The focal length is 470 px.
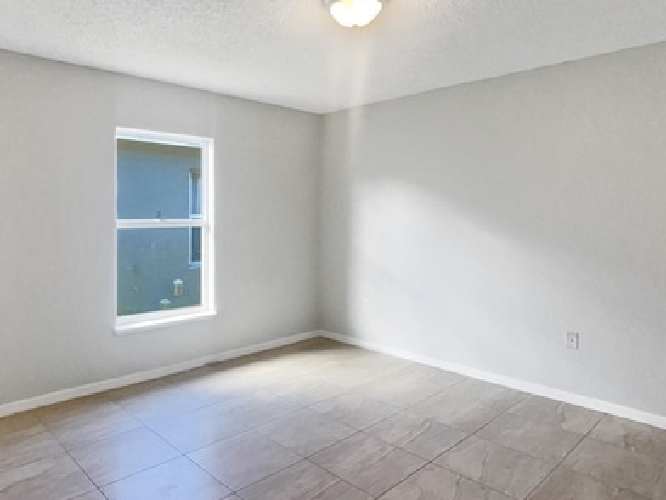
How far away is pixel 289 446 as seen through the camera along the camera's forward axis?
273cm

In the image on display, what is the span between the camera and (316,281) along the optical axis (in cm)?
540

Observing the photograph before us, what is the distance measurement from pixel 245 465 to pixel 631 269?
2818 millimetres

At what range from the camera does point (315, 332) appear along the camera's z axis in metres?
5.43

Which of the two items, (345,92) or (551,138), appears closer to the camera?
(551,138)

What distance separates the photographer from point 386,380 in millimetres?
3996

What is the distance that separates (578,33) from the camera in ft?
10.5

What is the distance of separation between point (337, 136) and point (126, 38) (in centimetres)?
262

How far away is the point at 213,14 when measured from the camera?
106 inches

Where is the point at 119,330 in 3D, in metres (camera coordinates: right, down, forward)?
(-1.72, 0.65, 3.58)

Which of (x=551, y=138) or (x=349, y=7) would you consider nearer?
(x=349, y=7)

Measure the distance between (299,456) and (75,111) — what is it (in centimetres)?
284

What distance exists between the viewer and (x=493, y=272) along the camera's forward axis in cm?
407

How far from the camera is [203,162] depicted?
4.37m

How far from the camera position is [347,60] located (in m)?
3.57

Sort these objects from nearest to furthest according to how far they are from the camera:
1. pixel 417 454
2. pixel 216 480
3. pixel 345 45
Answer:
1. pixel 216 480
2. pixel 417 454
3. pixel 345 45

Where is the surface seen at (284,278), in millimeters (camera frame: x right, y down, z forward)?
(-541, 313, 5009)

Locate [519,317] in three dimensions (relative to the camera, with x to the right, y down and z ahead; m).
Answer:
(1.43, 0.55, 3.93)

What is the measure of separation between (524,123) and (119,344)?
141 inches

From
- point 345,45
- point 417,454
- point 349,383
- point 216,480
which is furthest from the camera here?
point 349,383

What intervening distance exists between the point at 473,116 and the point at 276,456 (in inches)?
122

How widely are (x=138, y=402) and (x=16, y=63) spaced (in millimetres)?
2467

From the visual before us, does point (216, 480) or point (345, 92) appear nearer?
point (216, 480)
